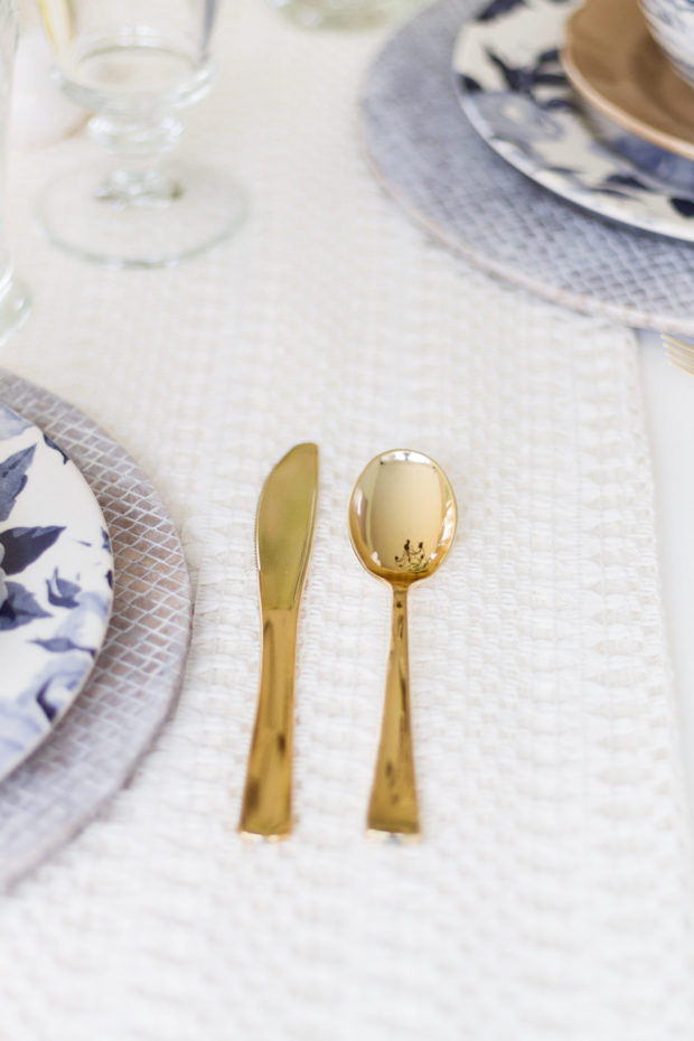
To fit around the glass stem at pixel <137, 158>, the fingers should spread 3 cm.
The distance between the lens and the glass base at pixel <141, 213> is 72 cm.
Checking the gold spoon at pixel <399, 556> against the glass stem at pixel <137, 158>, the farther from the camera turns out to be the glass stem.
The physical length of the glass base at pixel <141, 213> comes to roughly 10 cm.
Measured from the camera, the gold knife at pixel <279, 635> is 52 cm away.
